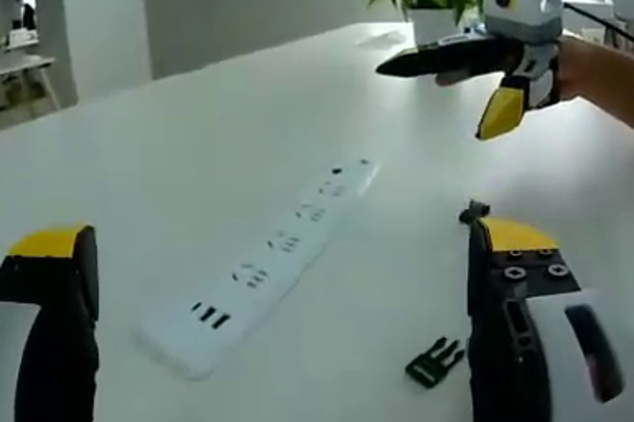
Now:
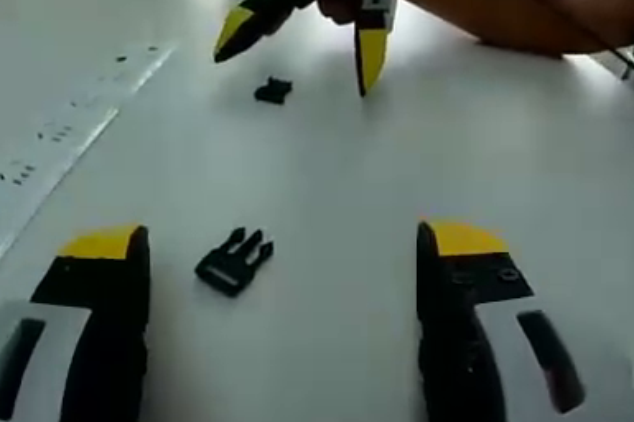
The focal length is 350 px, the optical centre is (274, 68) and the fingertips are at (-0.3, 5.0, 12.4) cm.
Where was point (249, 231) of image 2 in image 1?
[449, 340]
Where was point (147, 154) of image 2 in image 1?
[368, 270]
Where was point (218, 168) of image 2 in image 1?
[427, 286]
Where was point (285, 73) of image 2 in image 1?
[483, 195]
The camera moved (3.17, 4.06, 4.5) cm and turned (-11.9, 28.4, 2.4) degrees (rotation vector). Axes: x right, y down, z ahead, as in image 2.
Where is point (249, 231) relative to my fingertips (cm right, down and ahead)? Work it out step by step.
Match in image 1: (449, 340)
Lens distortion: too large to triangulate
Estimated depth ≈ 14.4 cm
Right of the camera ≈ -1.2 cm
Down from the camera ≈ 7.2 cm
From the fingertips = (right, down, depth) − fingertips = (-1.2, 7.2, 14.4) − (-0.3, 5.0, 12.4) = (-0.9, 2.2, 2.0) cm
If I closed now, would that point be between the fingertips? no
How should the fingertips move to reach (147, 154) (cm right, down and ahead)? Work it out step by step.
Match in image 1: (368, 270)
Lens distortion: too large to triangulate
Estimated depth ≈ 18.7 cm
Right of the camera ≈ -7.3 cm
Down from the camera ≈ 4.9 cm
From the fingertips = (right, down, depth) − fingertips = (-7.3, 4.9, 18.7) − (-0.3, 5.0, 12.4) = (-7.0, -0.1, 6.3) cm
If I closed now, would that point be between the fingertips? no
